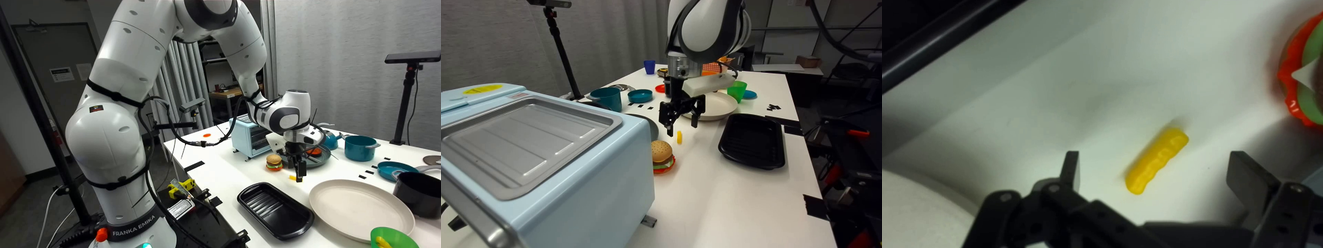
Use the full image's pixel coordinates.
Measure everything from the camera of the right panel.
**Question:** Which sits closer to the camera, the point at (x=1129, y=6) or the toy fry at (x=1156, y=161), in this frame?
**Answer:** The nearer one is the point at (x=1129, y=6).

**Question:** Which sits closer to the camera, the point at (x=1010, y=45) or the point at (x=1146, y=236), in this frame?
**Answer:** The nearer one is the point at (x=1146, y=236).

**Question:** Which sits closer to the camera, the point at (x=1190, y=235) or the point at (x=1121, y=43), in this frame?
**Answer:** The nearer one is the point at (x=1190, y=235).

**Question:** Which sits closer to the camera, the point at (x=1041, y=224) or the point at (x=1118, y=41), in this frame?
**Answer:** The nearer one is the point at (x=1041, y=224).

**Question:** How far is the toy fry at (x=1156, y=161) away from the point at (x=1121, y=43)? A rough figure will do.
**Answer:** roughly 3 inches

**Question:** Measure how far the point at (x=1129, y=6) and the point at (x=1146, y=236) are from each other. A rough figure will do.
**Answer:** approx 5 inches

